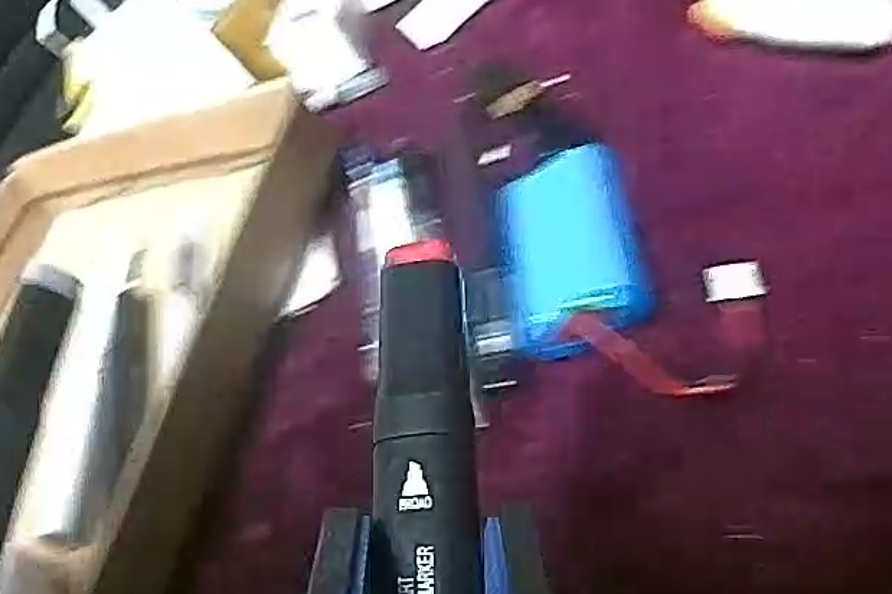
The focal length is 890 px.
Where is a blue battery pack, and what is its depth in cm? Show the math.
Pixel: (569, 248)
Opposite edges: (506, 269), (633, 233)
Apparent size = sqrt((633 - 506)**2 + (269 - 233)**2) = 132 px
Real size ~ 3.8 cm
Distance from the camera = focal length * real size / apparent size = 890 * 3.8 / 132 = 25.6 cm
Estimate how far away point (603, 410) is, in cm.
23.2
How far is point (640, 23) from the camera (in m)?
0.325
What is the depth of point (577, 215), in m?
0.253
